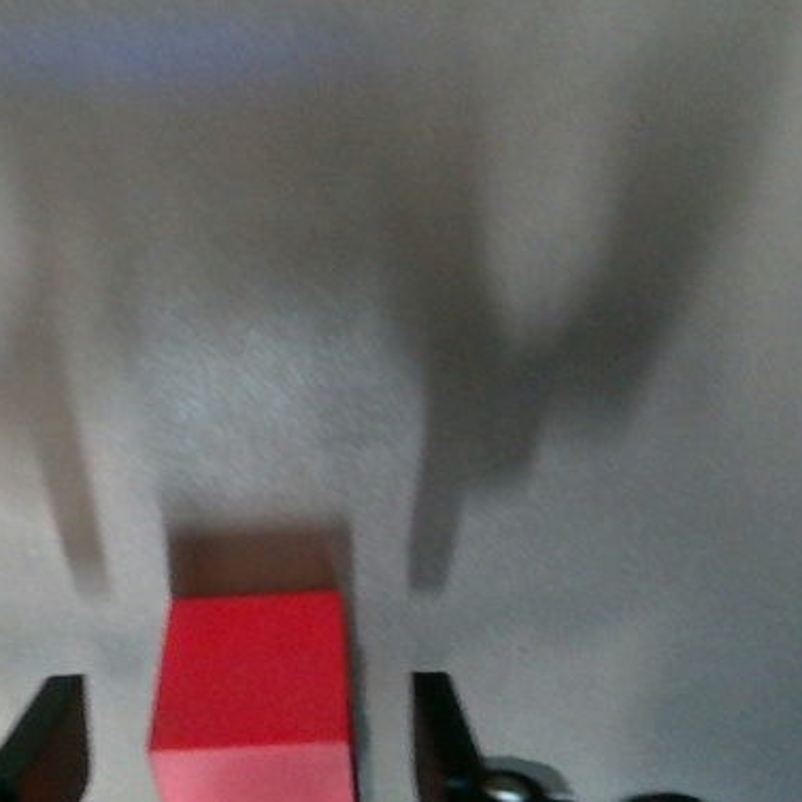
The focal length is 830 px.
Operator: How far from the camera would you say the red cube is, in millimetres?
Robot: about 139 millimeters
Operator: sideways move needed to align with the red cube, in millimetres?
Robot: right: 2 millimeters
